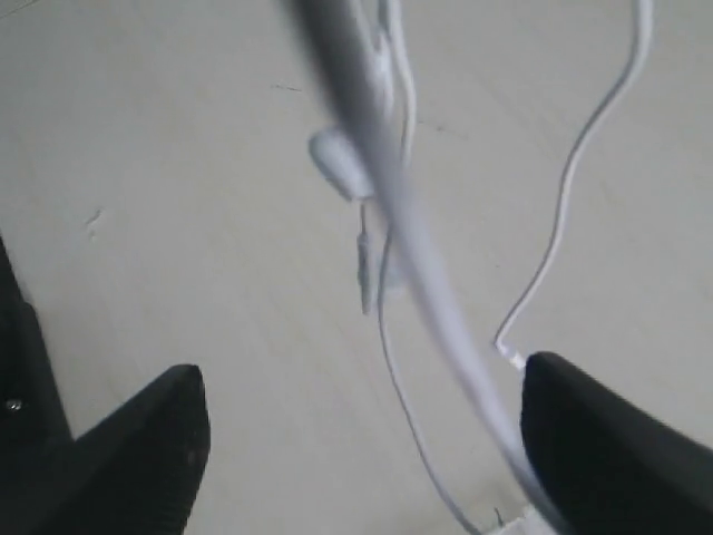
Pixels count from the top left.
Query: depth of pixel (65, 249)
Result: Maybe 0.443 m.
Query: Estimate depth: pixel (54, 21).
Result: About 0.557 m.
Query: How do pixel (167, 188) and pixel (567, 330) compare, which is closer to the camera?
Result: Pretty sure it's pixel (567, 330).
